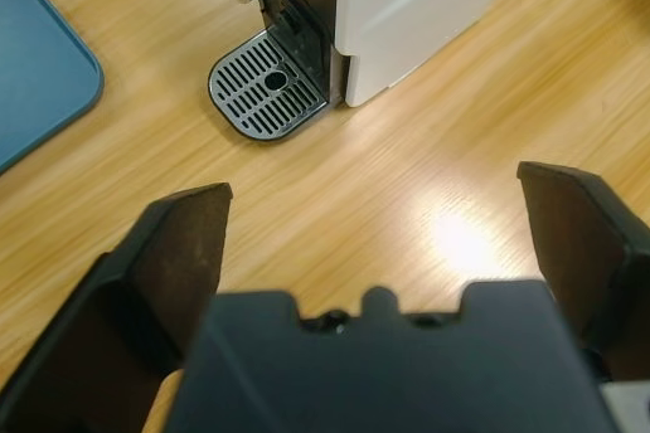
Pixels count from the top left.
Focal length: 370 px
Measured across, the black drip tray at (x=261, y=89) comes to 7.5 centimetres.
